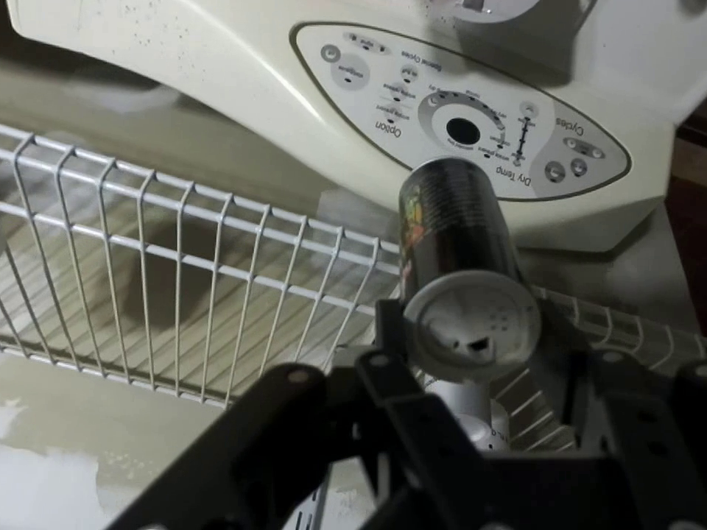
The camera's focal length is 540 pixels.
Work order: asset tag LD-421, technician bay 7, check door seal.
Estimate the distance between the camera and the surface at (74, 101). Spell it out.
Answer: Thirty-two inches.
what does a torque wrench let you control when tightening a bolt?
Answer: The tightening torque applied
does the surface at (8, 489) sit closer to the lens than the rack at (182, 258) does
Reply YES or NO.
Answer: NO.
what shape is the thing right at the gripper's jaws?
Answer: It's a cylinder with a round, flat end facing the camera.
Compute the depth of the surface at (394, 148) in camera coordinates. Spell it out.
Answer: Nineteen inches.
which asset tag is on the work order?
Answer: The asset tag is LD-421.
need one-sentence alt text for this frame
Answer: A dark gripper at a metal can, with a white wire rack and an appliance control panel behind it.
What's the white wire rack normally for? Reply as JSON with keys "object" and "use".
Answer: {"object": "white wire rack", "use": "holding or storing items"}
